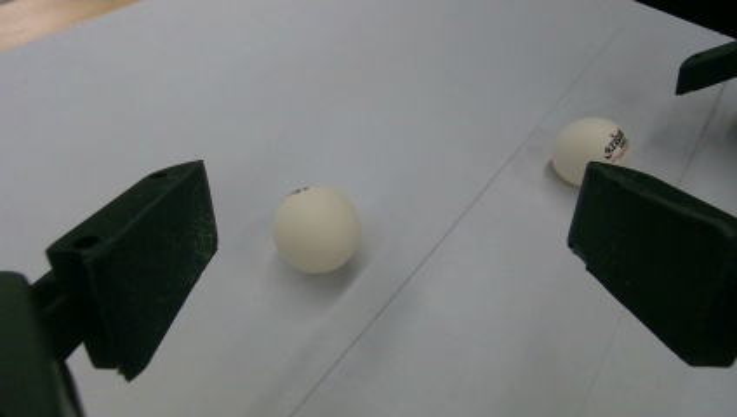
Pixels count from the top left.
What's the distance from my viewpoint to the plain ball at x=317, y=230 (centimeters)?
~16cm.
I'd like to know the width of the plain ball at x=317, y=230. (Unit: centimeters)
~4cm.
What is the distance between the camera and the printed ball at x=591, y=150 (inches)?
~8in.
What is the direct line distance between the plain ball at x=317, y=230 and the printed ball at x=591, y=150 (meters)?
~0.16m.
